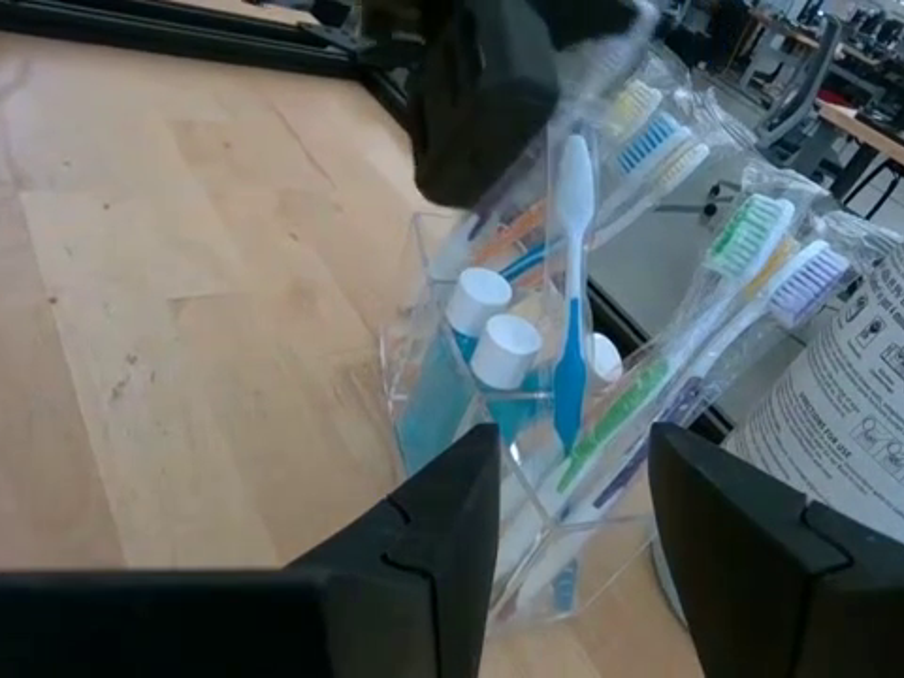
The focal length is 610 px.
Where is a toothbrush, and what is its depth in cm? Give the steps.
Location: (573, 196)
Edges: (573, 136), (573, 445)
Apparent size = 445 - 136 = 309 px
True size: about 10.8 cm
Depth = focal length * true size / apparent size = 610 * 10.8 / 309 = 21.3 cm
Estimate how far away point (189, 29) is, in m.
0.511
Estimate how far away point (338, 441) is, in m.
0.280
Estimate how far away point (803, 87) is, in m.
3.053
